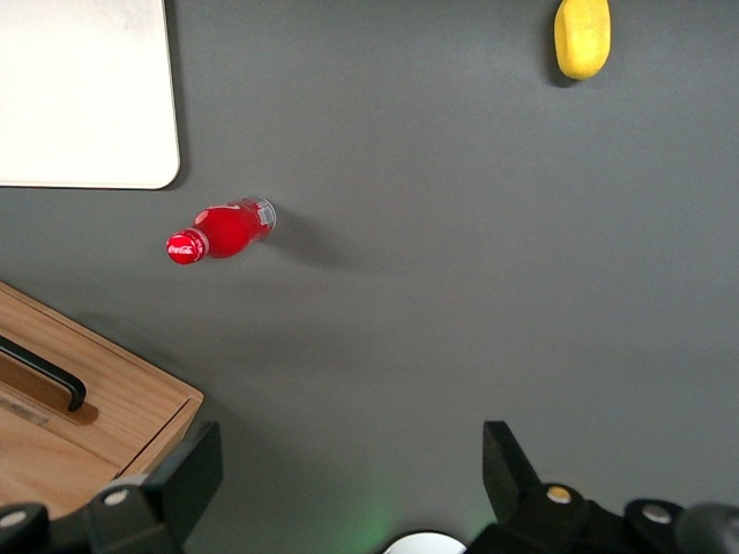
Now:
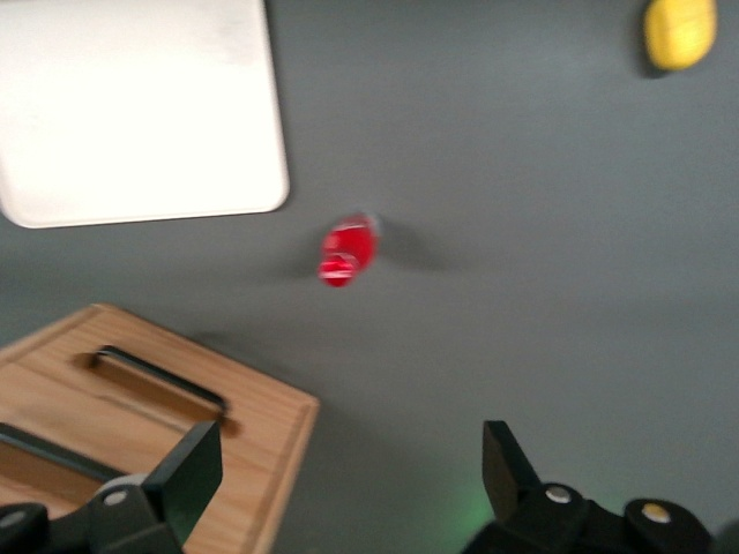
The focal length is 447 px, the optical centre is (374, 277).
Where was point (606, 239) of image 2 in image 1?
[510, 249]
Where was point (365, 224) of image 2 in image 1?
[254, 208]
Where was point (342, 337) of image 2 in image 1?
[233, 330]
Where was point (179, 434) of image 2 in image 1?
[19, 415]
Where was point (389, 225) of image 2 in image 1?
[284, 214]
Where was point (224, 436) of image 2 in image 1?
[72, 422]
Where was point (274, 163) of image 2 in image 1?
[168, 138]
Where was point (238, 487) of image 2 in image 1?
[64, 477]
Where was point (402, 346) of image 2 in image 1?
[295, 345]
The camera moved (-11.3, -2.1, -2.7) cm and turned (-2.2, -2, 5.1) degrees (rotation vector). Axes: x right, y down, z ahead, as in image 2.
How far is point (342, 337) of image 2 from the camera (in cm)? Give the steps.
In image 1: (233, 330)
Lens distortion: small
Without the rotation = (233, 330) rotated by (2.2, 2, -5.1) degrees = (255, 324)
Shift in x = 255 − 342 = -87 px
Pixels from centre = 255 − 374 = -119 px
Depth = (focal length × move right − pixels from centre × move ahead) / shift = (447 × (-11.3) − (-119) × (-2.7)) / (-87) = (-5051.1 − 321.3) / (-87) = -5372.4 / (-87) = 61.8 cm
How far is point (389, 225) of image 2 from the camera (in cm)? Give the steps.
In image 1: (284, 214)
Lens distortion: small
Without the rotation = (284, 214) rotated by (2.2, 2, -5.1) degrees = (294, 204)
Shift in x = 294 − 389 = -95 px
Pixels from centre = 294 − 374 = -80 px
Depth = (focal length × move right − pixels from centre × move ahead) / shift = (447 × (-11.3) − (-80) × (-2.7)) / (-95) = (-5051.1 − 216) / (-95) = -5267.1 / (-95) = 55.4 cm
